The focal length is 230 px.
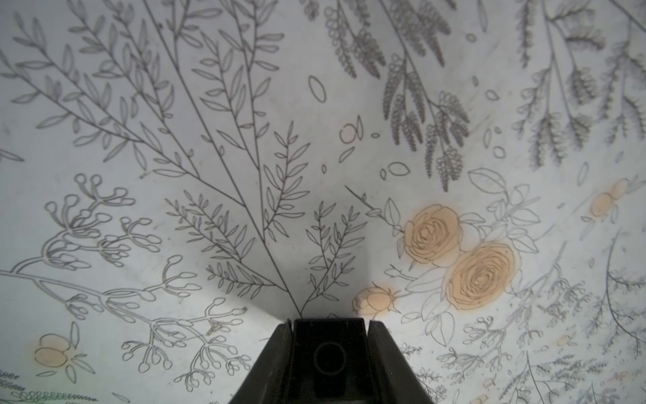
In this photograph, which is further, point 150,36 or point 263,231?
point 263,231

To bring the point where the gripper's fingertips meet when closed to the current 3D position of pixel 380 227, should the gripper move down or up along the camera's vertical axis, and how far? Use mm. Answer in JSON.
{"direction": "up", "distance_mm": 41}

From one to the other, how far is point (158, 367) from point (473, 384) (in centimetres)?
18.3

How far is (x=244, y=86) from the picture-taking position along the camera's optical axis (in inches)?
2.68

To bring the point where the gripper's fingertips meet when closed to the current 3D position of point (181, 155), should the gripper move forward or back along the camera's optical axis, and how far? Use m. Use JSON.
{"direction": "back", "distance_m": 0.023}

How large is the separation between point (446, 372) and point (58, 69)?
0.209 m

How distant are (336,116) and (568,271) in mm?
149

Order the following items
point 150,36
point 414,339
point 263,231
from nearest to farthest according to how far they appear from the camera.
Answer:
point 150,36, point 263,231, point 414,339

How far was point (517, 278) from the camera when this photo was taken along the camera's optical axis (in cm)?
11.8

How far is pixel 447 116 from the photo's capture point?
0.267ft

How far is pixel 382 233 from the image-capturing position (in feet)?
0.311

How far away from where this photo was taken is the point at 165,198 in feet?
0.250

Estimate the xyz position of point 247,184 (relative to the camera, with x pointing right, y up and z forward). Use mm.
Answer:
(-27, 6, 79)

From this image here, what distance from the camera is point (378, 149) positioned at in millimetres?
82

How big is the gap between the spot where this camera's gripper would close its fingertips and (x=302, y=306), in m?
0.015

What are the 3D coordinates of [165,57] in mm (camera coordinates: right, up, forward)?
(-45, 38, 63)

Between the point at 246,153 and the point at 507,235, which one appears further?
the point at 507,235

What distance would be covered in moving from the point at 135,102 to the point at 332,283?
9.0cm

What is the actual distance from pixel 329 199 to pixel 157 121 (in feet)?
0.193

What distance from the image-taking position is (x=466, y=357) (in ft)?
0.446

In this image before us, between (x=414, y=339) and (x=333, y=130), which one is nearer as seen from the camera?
(x=333, y=130)

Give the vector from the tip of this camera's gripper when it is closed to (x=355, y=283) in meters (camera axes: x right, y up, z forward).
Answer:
(0.013, 0.017, 0.007)

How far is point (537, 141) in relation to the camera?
0.297 ft

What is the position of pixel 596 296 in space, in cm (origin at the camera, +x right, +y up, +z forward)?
(16.0, -5.2, 13.4)

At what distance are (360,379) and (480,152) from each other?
0.090m

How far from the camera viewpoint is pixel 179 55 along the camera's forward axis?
6.3 centimetres

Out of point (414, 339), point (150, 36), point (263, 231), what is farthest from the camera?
point (414, 339)
